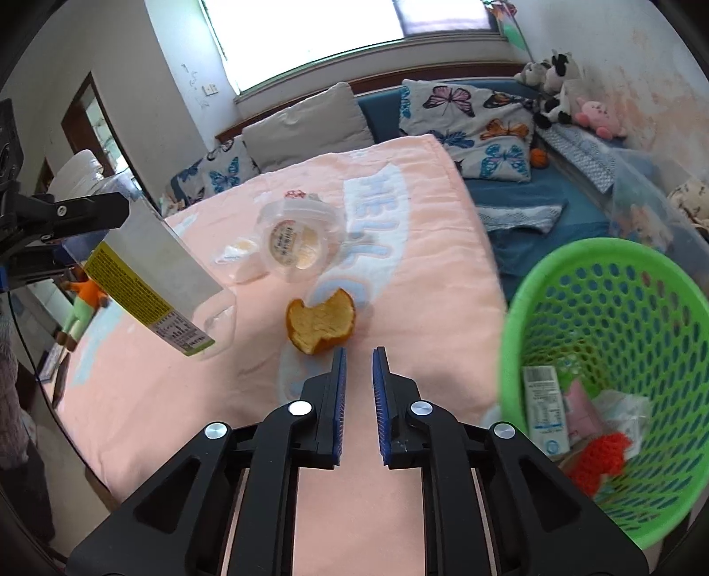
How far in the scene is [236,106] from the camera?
5.507 feet

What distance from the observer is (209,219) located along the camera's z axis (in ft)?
1.73

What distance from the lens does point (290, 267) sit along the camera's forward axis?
0.29 meters

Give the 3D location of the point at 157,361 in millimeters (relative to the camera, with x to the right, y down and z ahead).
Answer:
(-239, 91, 256)

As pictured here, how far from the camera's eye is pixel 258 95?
1.62 metres

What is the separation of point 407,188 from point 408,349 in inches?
9.53

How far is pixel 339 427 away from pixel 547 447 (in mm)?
265

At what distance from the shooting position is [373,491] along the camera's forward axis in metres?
0.12

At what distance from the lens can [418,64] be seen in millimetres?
1355

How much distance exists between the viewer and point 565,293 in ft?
0.68

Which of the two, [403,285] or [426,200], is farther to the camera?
[426,200]

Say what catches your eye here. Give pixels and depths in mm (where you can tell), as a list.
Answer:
- white carton (545,408): 221 mm
- red mesh scrap (598,461)
- green perforated basket (527,310): 168 mm
- small flat tub (239,257): 285 mm
- pink blanket (399,275): 242 mm
- pink packet (583,412)

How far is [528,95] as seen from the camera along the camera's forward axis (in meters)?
0.82

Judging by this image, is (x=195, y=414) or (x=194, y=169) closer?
(x=195, y=414)

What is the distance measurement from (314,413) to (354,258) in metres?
0.21

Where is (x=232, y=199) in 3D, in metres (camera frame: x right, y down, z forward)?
(-0.288, -0.200, 0.565)

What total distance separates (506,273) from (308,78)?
6.136 feet

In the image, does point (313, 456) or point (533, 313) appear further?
point (533, 313)
